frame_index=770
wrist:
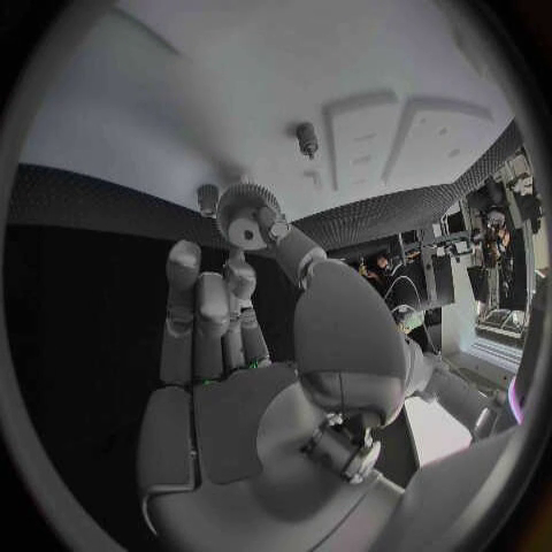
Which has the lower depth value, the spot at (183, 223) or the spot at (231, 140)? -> The spot at (231, 140)
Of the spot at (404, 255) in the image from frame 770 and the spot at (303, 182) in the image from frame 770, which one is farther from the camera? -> The spot at (404, 255) in the image from frame 770
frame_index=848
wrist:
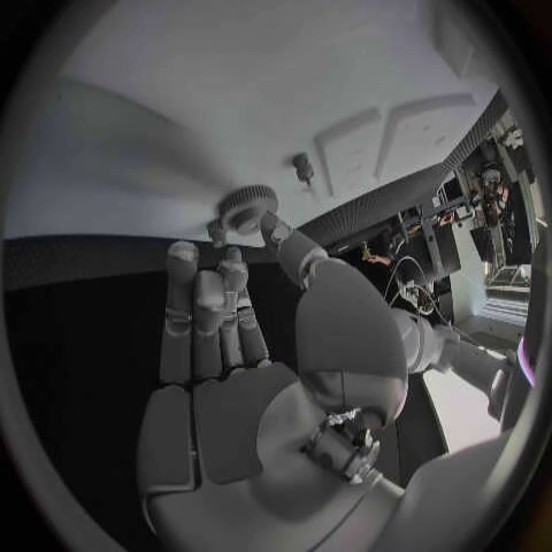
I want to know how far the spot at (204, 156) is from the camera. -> Approximately 7.9 centimetres
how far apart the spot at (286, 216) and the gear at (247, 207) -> Approximately 10.0 centimetres
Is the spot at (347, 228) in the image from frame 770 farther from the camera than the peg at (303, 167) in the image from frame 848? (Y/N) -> Y
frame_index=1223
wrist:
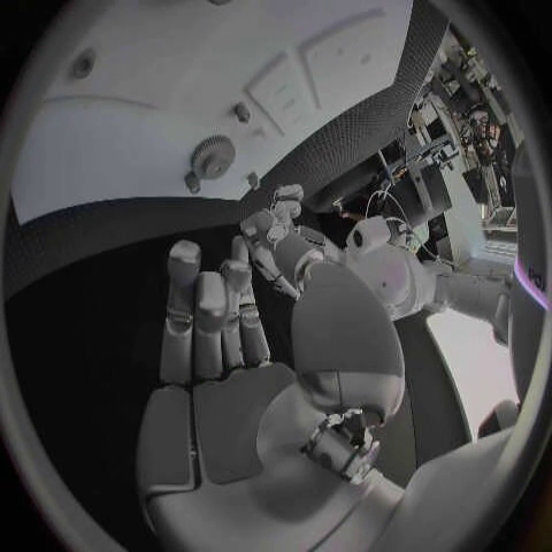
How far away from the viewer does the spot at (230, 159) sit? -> Approximately 18.4 centimetres
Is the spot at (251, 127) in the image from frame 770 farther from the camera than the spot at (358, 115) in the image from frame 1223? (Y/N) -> N
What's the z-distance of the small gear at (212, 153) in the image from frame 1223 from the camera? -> Approximately 15.8 centimetres
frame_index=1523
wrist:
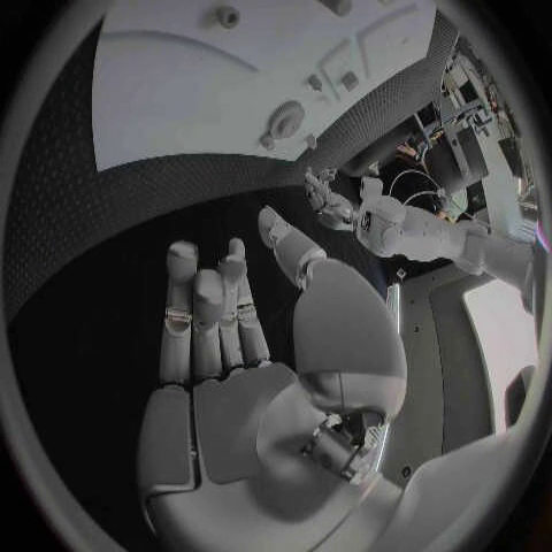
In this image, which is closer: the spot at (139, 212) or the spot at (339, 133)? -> The spot at (139, 212)
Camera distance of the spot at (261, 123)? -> Approximately 18.4 centimetres
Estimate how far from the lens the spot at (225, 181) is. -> Approximately 27.7 centimetres
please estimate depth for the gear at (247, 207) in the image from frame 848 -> Approximately 13.3 centimetres
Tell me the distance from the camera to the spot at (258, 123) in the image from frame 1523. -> Approximately 18.2 centimetres
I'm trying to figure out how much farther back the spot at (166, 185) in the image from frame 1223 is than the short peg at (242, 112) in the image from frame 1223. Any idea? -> Approximately 4.0 centimetres
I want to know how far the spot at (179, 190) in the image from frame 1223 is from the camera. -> Approximately 19.7 centimetres
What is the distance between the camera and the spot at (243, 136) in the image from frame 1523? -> Approximately 19.0 centimetres
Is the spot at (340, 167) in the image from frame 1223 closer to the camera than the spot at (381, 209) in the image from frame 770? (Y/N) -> N
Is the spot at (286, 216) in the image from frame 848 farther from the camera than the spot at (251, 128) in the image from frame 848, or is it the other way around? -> The spot at (286, 216) in the image from frame 848
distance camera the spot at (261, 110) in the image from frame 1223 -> Approximately 14.9 centimetres
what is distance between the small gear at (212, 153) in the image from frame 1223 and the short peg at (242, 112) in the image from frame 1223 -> Approximately 5.4 centimetres
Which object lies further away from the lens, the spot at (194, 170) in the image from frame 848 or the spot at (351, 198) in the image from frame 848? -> The spot at (351, 198) in the image from frame 848
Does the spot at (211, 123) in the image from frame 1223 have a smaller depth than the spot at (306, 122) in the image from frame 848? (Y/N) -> N
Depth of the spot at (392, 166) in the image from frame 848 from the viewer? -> Approximately 14.2 centimetres
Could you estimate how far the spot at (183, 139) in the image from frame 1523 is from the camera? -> Approximately 13.3 centimetres
